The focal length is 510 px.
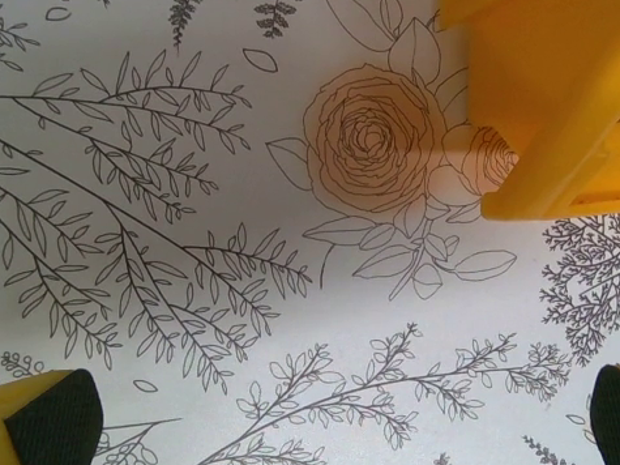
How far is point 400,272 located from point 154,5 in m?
0.092

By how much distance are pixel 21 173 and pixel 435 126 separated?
0.339 ft

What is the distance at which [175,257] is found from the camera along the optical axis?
126 millimetres

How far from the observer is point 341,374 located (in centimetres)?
13.8

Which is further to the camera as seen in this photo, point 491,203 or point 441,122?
point 441,122

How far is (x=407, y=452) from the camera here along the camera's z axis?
0.145 m

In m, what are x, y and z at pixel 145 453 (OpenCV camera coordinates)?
(-0.040, 0.054, 0.128)

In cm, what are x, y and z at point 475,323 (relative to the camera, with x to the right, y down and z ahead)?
(4.8, 2.6, 14.7)

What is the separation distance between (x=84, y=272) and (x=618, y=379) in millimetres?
112

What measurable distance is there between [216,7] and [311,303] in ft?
0.256

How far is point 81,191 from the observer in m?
0.119

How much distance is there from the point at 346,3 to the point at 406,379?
103 millimetres

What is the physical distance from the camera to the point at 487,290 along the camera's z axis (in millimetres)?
147

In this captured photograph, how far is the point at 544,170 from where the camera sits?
98 millimetres

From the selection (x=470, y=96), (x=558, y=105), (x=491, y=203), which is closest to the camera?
(x=558, y=105)

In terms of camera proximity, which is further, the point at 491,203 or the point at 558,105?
the point at 491,203

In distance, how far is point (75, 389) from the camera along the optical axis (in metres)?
0.090

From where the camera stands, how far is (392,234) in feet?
0.453

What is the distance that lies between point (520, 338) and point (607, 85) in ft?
0.299

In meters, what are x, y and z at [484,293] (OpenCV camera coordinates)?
(0.051, 0.018, 0.147)

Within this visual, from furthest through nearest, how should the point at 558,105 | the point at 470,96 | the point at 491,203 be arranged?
the point at 470,96 → the point at 491,203 → the point at 558,105

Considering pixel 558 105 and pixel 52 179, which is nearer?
pixel 558 105

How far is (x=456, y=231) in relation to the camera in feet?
0.468
